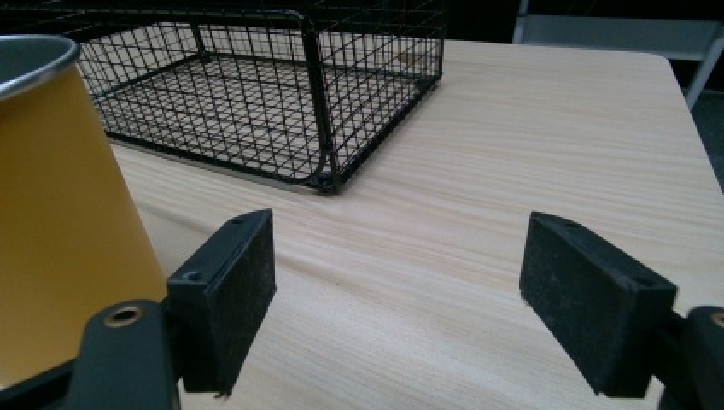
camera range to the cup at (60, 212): 0.103 m
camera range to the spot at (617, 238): 0.187 m
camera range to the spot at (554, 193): 0.218 m
